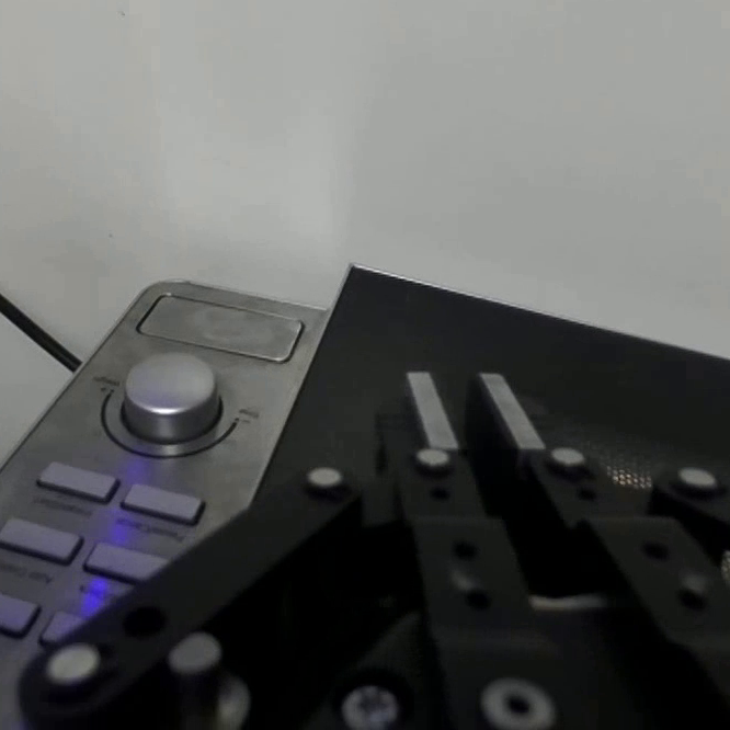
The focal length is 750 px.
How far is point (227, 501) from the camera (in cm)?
22.1
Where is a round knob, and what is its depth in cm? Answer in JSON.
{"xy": [169, 390], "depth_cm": 24.0}
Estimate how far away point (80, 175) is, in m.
0.312
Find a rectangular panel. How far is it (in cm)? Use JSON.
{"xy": [219, 326], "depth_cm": 28.8}
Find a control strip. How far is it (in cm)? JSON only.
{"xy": [263, 413], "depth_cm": 25.1}
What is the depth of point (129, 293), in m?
0.342
